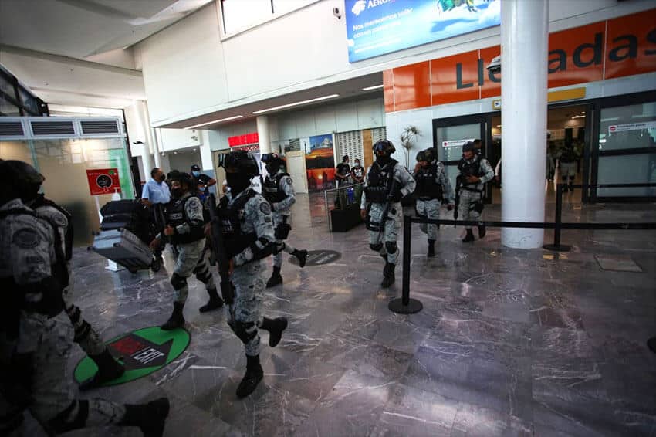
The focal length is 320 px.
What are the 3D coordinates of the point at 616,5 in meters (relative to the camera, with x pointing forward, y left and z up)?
(6.95, -6.24, 4.62)

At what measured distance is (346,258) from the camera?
5578 mm

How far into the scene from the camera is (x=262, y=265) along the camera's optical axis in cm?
257

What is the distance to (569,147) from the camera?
1037 centimetres

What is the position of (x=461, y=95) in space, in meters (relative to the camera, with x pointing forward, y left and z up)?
(8.72, -3.62, 3.35)

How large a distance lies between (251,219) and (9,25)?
1266cm

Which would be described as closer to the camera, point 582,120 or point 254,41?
point 254,41

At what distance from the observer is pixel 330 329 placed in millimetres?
3275

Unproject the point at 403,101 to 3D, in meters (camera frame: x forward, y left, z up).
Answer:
(9.59, -2.25, 3.50)

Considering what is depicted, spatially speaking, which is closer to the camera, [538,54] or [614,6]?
[538,54]

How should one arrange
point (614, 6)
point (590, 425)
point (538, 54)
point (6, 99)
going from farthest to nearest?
point (6, 99), point (614, 6), point (538, 54), point (590, 425)

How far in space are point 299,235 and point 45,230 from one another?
5971 millimetres

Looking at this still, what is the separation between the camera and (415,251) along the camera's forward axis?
18.8ft

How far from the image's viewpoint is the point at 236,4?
12.2 meters

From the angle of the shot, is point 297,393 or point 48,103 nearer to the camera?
point 297,393

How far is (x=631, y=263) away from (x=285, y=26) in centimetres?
1148

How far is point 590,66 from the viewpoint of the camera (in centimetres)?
739

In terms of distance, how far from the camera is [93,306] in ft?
14.9

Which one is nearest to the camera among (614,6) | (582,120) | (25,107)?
(614,6)

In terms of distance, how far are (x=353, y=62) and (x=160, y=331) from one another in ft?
31.2

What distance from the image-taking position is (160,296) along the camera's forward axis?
469 cm

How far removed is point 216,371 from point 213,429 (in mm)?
661

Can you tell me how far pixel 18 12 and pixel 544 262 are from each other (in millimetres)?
13877
